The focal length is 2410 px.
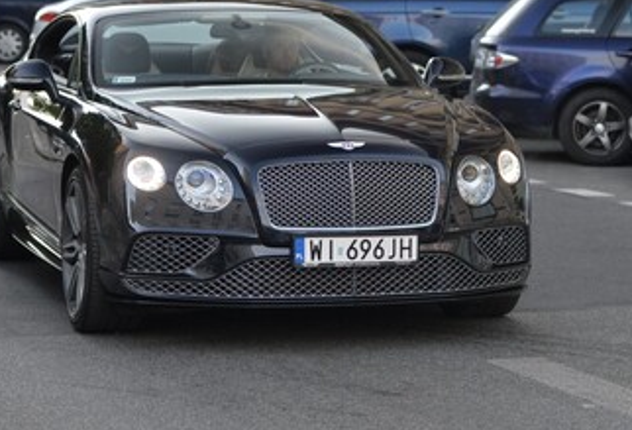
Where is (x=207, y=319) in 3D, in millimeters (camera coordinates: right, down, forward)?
(-470, 448, 10403)

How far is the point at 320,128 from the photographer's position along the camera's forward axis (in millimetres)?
9650

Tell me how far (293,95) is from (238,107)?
377 millimetres

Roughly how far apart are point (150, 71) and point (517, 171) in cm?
189

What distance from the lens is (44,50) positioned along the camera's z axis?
482 inches

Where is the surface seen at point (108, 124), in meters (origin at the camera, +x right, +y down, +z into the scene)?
(-0.86, -0.37, 9.98)

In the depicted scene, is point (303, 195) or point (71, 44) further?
point (71, 44)

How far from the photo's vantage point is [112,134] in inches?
388

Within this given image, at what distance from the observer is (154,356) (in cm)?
945

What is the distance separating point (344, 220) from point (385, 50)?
203cm

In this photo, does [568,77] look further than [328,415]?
Yes

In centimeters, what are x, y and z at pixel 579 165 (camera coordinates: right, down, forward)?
(212, -39, 1934)

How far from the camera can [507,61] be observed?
19.5 m

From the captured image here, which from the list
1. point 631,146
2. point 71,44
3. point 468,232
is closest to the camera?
point 468,232

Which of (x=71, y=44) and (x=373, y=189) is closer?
(x=373, y=189)

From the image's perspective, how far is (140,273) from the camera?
374 inches

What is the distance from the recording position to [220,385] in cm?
875

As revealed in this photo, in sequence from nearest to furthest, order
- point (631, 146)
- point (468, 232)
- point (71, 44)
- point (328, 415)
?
point (328, 415) → point (468, 232) → point (71, 44) → point (631, 146)

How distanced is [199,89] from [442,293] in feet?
5.48

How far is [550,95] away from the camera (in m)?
19.4

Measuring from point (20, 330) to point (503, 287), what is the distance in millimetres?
2066

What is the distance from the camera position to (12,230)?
40.3 feet

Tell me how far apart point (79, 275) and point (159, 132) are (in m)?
0.76
